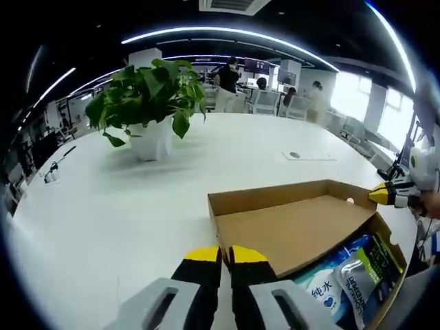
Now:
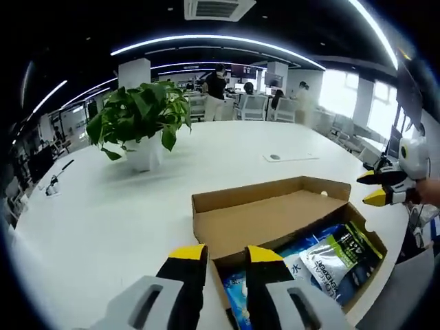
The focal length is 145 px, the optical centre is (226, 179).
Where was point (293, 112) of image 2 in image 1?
[305, 111]
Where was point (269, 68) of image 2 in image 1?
[282, 65]
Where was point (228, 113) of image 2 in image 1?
[239, 107]
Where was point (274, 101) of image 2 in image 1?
[286, 98]
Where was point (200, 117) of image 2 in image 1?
[210, 110]
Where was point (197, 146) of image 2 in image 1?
[210, 137]
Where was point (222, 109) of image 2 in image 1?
[233, 103]
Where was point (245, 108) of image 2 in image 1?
[257, 103]
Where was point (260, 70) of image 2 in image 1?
[272, 67]
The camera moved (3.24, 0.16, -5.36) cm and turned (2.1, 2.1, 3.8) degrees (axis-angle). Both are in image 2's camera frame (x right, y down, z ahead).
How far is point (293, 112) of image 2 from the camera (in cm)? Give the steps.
Match in image 1: (305, 111)
Lens distortion: too large to triangulate
Estimated depth ≈ 265.8 cm
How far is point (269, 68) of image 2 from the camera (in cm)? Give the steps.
Match in image 1: (282, 65)
Lens distortion: too large to triangulate
Estimated depth ≈ 444.7 cm
